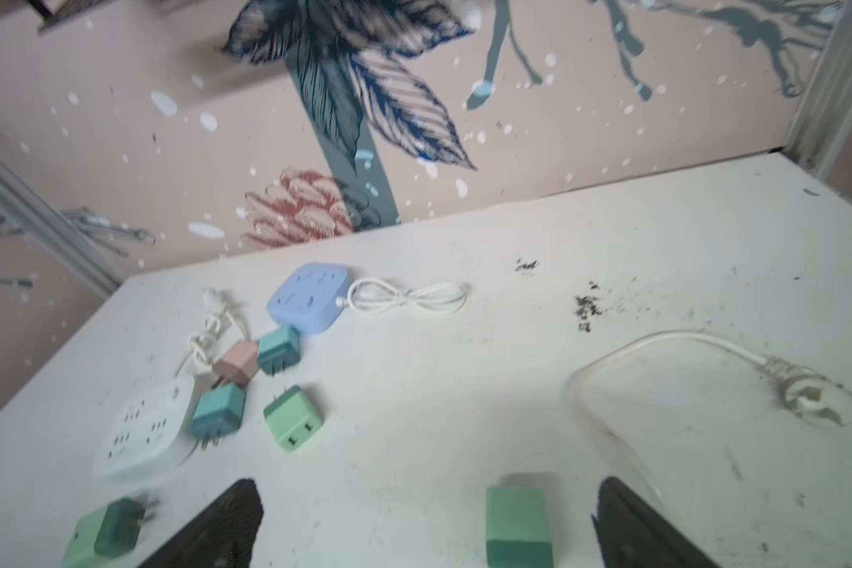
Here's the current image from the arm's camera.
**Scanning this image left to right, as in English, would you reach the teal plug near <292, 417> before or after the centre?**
Before.

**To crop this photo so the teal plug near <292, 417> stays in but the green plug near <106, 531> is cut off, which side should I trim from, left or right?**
Left.

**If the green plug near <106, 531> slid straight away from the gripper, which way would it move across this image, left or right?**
Left.

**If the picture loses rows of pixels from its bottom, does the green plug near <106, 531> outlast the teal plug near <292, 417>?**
No.

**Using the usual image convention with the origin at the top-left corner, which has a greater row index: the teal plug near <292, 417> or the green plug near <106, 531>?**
The green plug.

